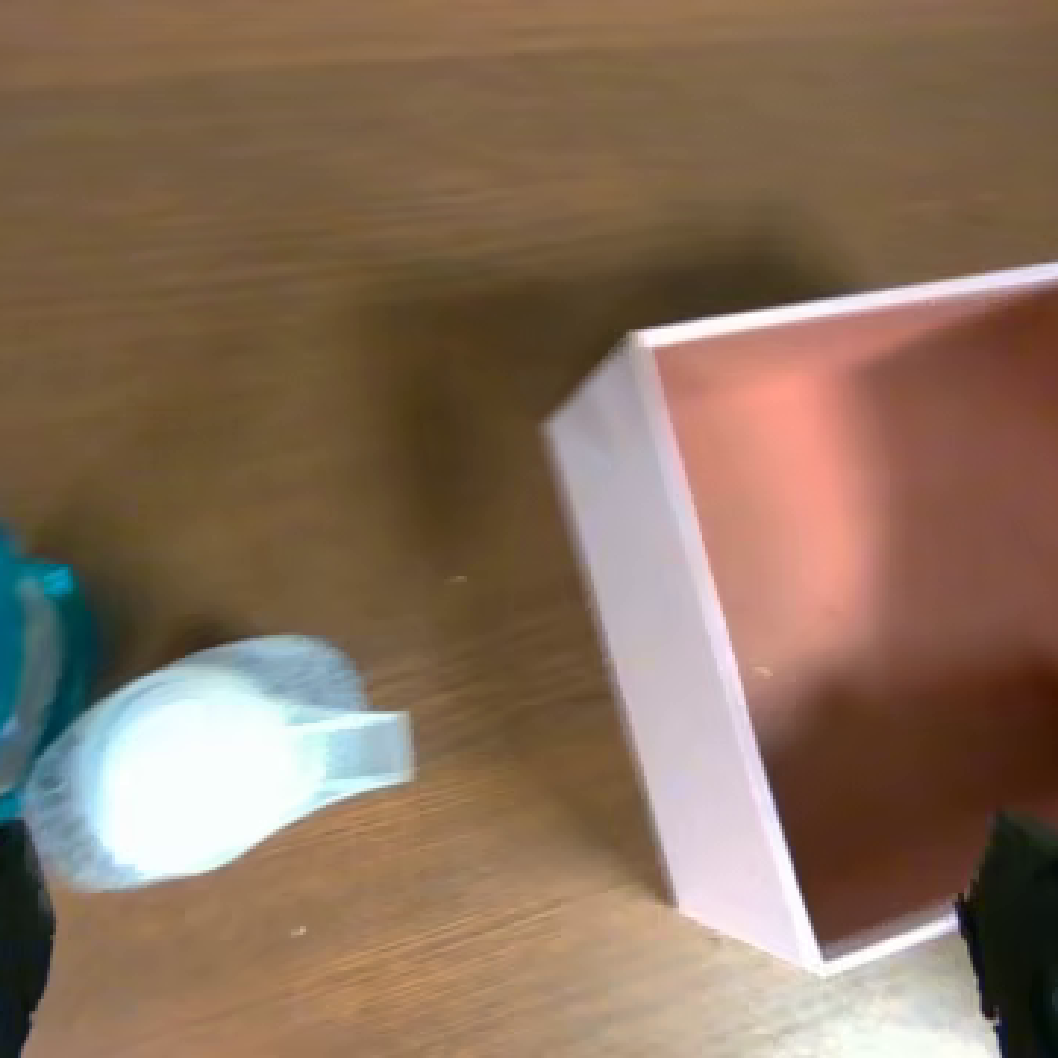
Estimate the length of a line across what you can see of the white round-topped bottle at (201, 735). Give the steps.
Physical size ≈ 3.6 cm
Edges: (169, 666), (253, 847)
Apparent size = √((253 - 169)² + (847 - 666)²) = 200 px
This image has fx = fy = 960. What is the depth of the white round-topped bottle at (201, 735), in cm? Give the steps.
Depth = focal length · physical size / apparent size = 960 · 3.6 / 200 = 17.3 cm
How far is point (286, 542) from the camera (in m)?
0.341
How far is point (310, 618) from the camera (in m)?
0.338
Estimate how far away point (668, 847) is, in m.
0.349
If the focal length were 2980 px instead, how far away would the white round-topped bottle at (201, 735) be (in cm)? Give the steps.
Depth = focal length · physical size / apparent size = 2980 · 3.6 / 200 = 53.6 cm
